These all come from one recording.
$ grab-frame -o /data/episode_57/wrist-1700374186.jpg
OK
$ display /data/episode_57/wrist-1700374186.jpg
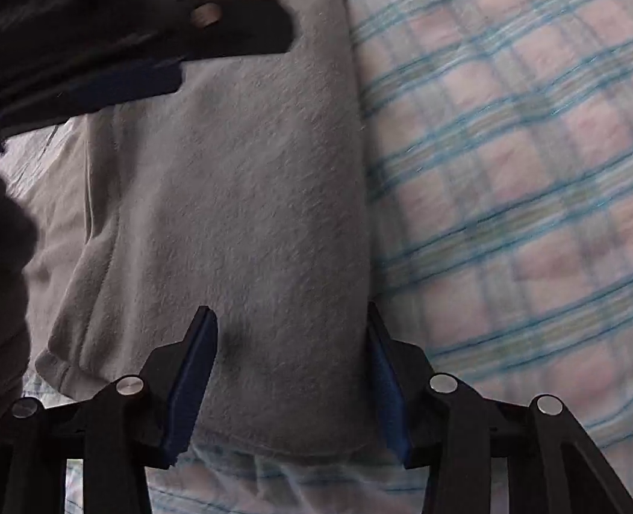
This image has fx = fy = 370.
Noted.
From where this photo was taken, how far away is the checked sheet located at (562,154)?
94 millimetres.
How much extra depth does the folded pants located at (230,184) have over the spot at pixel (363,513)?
41 millimetres.
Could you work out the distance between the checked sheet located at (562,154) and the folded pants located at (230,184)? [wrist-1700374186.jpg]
122 millimetres.
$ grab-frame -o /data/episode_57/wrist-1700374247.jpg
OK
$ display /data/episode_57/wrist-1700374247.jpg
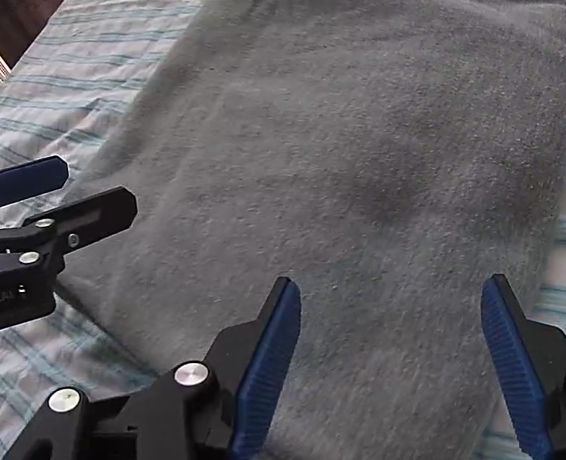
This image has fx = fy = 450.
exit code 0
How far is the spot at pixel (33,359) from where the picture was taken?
274 millimetres.
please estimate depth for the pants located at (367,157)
180 millimetres.
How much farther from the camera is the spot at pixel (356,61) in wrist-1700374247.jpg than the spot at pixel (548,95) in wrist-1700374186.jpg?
108 millimetres.
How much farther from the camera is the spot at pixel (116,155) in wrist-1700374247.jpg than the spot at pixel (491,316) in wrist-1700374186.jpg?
152 millimetres.
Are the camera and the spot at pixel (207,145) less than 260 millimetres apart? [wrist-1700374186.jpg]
Yes.
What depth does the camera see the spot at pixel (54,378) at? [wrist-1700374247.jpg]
259 millimetres.
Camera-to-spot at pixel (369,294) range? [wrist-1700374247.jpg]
159 millimetres.
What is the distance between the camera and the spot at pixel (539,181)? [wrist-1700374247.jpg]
156 millimetres.
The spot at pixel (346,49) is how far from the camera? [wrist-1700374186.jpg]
138 millimetres.
